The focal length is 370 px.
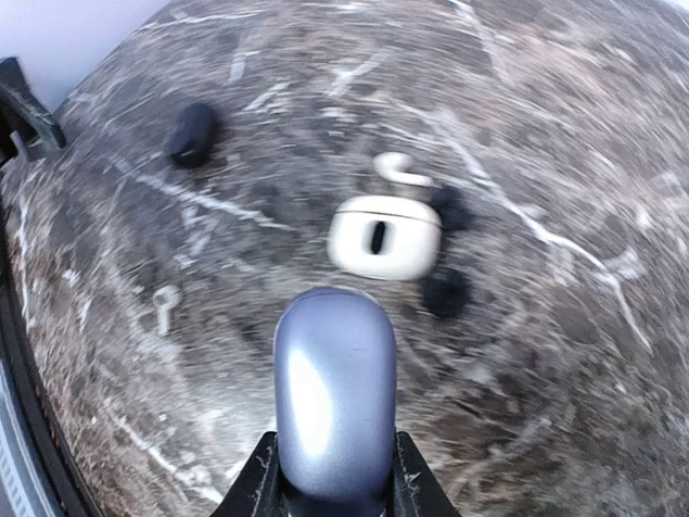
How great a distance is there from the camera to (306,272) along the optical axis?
0.701ft

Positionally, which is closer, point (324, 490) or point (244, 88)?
point (324, 490)

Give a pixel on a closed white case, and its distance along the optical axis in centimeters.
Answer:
(384, 237), 18.3 centimeters

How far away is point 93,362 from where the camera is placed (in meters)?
0.23

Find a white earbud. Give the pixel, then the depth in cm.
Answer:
(398,167), 21.7 cm

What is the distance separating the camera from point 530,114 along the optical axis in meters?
0.22

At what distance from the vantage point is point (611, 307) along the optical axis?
6.33 inches

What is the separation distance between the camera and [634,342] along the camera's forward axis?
0.493ft

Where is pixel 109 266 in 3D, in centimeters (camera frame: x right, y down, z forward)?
(-19.1, 0.6, 26.1)

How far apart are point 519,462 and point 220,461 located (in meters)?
0.16

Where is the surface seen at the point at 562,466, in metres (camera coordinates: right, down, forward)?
(0.106, 0.099, 0.139)

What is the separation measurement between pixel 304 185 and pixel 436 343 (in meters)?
0.13

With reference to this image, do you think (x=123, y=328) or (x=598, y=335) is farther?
(x=123, y=328)

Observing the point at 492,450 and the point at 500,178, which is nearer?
the point at 492,450

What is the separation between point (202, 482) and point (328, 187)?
0.20 m

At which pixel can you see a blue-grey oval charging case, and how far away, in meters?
(335, 395), 0.073 meters

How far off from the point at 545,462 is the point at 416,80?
0.26 m

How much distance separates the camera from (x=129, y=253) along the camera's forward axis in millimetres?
260

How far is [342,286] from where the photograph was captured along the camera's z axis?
205 mm

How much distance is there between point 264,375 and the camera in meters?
0.20
